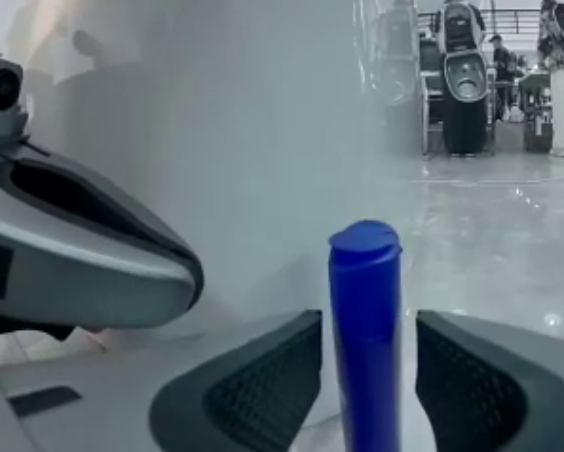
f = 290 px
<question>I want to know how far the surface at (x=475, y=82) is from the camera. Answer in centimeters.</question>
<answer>163.5 centimeters.</answer>
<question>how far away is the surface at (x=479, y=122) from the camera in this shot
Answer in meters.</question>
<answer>1.839 meters.</answer>
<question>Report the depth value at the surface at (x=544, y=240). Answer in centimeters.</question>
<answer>43.0 centimeters.</answer>
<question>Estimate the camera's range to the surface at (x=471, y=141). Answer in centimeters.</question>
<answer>190.9 centimeters.</answer>
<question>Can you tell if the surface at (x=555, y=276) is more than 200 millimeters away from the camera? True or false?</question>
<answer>True.</answer>
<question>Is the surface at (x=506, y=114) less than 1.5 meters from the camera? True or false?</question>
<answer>False.</answer>
